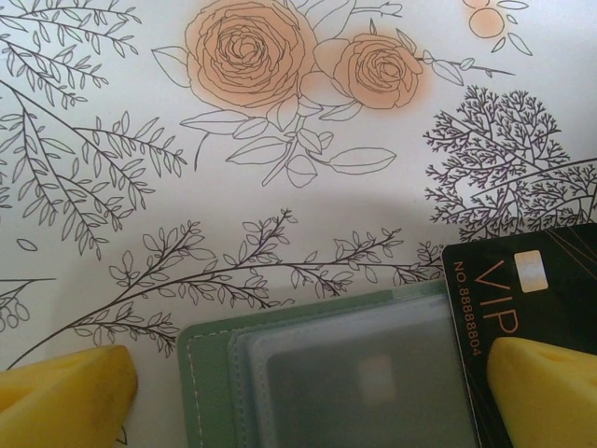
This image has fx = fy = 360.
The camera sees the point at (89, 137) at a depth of 103 mm.
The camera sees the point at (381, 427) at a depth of 95 mm.
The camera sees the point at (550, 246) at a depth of 101 mm.
